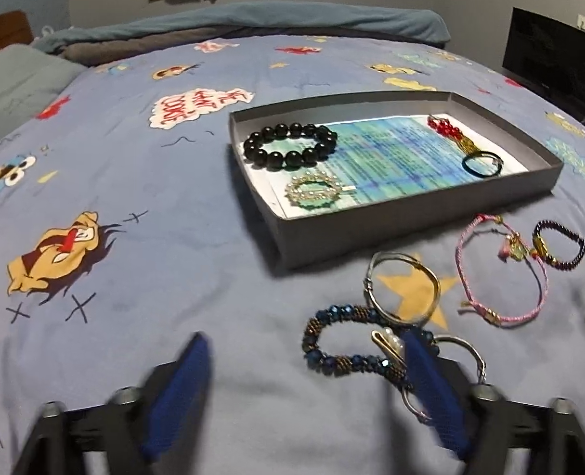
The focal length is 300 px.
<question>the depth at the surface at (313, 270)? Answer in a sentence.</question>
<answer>In this image, the depth of the surface at (313, 270) is roughly 16.6cm.</answer>
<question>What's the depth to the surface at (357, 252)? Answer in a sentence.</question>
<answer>In this image, the depth of the surface at (357, 252) is roughly 17.3cm.</answer>
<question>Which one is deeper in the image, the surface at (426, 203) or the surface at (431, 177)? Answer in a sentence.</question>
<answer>Seen from the camera, of the surface at (431, 177) and the surface at (426, 203) the further one is the surface at (431, 177).</answer>
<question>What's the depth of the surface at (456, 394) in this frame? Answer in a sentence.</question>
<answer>The scene depth at the surface at (456, 394) is 6.5cm.</answer>
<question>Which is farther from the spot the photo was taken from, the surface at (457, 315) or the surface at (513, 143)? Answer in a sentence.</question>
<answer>Of the surface at (457, 315) and the surface at (513, 143), the more distant from the viewpoint is the surface at (513, 143).</answer>
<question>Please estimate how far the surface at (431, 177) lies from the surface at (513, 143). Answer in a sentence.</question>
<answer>The estimated distance from the surface at (513, 143) to the surface at (431, 177) is 14.7cm.</answer>
